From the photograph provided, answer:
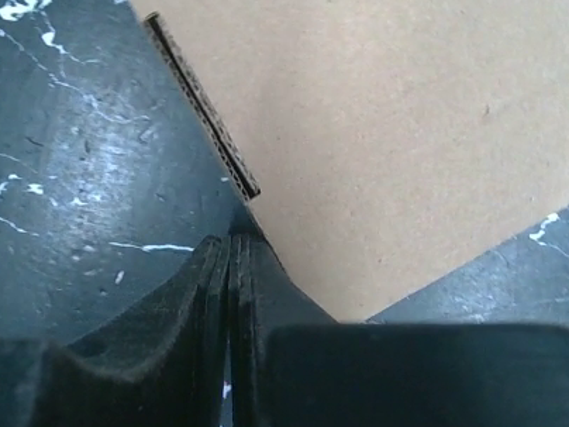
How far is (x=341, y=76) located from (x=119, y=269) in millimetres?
88

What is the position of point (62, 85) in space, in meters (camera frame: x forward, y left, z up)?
(0.158, 0.065, 0.038)

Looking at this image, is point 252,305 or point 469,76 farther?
point 469,76

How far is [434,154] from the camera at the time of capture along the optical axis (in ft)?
0.443

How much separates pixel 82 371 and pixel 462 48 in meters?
0.117

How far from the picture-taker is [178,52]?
0.152 m

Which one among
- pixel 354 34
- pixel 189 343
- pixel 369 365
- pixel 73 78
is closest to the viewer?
pixel 369 365

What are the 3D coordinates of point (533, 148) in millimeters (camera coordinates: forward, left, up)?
(136, -60, 16)

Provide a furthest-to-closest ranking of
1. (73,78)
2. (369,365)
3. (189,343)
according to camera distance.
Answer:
(73,78) → (189,343) → (369,365)

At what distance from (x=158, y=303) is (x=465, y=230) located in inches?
3.24

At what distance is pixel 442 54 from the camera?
130 millimetres

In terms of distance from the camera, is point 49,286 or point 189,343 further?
point 49,286

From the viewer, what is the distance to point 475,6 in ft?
0.422

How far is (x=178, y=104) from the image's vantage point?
6.31 inches

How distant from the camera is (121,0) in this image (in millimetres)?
155

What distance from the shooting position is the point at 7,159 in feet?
0.525

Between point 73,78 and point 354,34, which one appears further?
point 73,78

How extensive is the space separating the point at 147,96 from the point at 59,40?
0.099 ft

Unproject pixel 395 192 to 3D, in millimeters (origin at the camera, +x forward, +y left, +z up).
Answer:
(137, -27, 5)

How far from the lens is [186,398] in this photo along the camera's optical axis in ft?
0.287

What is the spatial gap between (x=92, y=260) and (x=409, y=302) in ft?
0.318

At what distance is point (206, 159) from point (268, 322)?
0.283ft

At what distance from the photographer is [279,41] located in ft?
0.421
